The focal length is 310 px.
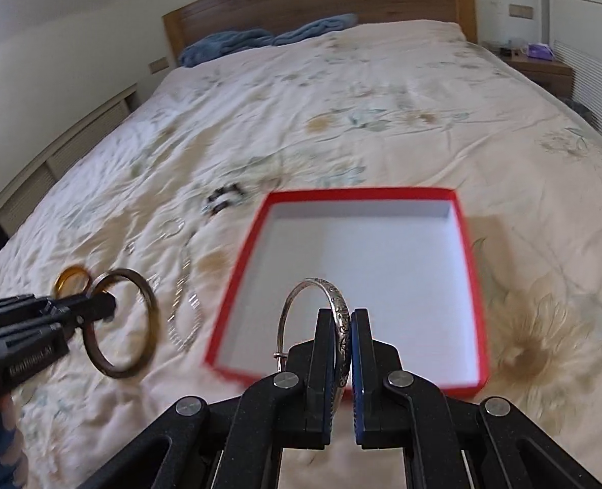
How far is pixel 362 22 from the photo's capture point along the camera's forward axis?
54.48 inches

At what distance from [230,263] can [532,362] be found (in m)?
0.320

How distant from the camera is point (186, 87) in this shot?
1.294 m

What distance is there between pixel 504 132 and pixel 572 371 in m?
0.386

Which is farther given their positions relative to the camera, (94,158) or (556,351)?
(94,158)

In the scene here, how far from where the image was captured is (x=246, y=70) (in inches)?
45.57

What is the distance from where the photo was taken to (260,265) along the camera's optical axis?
1.070 feet

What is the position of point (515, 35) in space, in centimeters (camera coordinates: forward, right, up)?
(123.7, 124.3, 127.4)

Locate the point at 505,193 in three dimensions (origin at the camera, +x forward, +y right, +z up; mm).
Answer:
(306, 237, 60)

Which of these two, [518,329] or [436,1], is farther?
[436,1]

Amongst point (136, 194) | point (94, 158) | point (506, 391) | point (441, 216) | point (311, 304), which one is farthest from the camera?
point (94, 158)

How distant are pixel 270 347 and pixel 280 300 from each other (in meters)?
0.049

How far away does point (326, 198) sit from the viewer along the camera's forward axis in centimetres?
33.9

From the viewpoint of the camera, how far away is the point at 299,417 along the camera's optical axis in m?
0.069

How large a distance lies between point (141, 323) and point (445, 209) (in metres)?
0.361

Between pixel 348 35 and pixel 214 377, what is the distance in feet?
4.482

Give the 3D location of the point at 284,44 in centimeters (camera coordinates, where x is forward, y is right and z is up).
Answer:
(127.7, -10.8, 94.4)

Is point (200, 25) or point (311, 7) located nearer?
point (311, 7)

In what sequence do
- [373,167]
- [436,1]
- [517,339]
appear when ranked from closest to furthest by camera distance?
[517,339]
[373,167]
[436,1]

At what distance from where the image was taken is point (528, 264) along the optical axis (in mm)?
241

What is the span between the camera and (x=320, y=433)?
2.55 inches

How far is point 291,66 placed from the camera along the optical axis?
1.015m

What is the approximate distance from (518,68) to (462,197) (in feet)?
4.672
